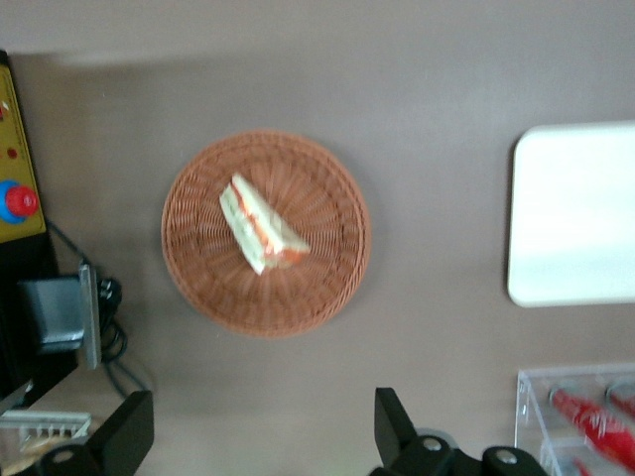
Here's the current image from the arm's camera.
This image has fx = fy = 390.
[request] How far off is the spot at (81, 121) from whoever took this picture (centimeters)?
[reply] roughly 55.9 cm
[request] Compute the norm of the vector from the spot at (416, 177) to the spot at (172, 296). Measure in centimeters.
[reply] roughly 42.1 cm
[request] Tell me the distance between the camera and the spot at (172, 296). Measure in centimeters.
[reply] roughly 61.0 cm
[request] How far off is the spot at (69, 158) from whoever took this picture (centimeters)?
[reply] roughly 56.9 cm
[request] In this picture, how far from the camera is the spot at (359, 296) (centimeters)?
[reply] roughly 60.6 cm
[request] How far would I have to move to get from the spot at (359, 296) to the spot at (265, 407) in a straight line (centimeters)?
[reply] roughly 25.1 cm
[request] Are the camera and the spot at (416, 177) less than 100 cm apart?
[reply] yep
[request] What distance separates the spot at (81, 121) from the spot at (69, 158) (centimeters)?
[reply] roughly 5.8 cm
